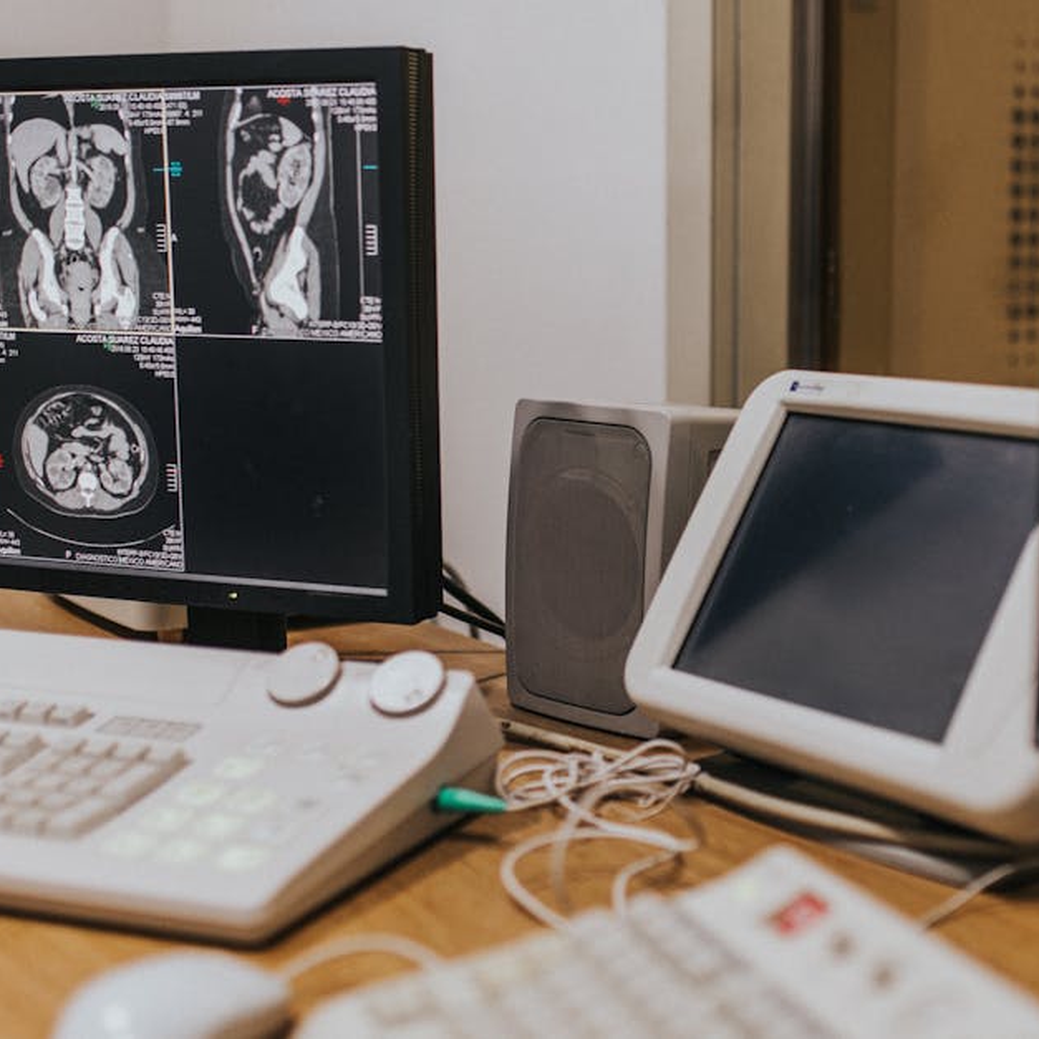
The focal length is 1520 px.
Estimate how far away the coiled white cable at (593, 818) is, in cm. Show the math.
Endpoints: (499, 773), (700, 773)
Physical span ≈ 11.6 cm
Span in the image = 700 − 499 = 201 px
Depth = focal length × physical span ÷ span in the image = 1520 × 11.6 ÷ 201 = 87.7 cm
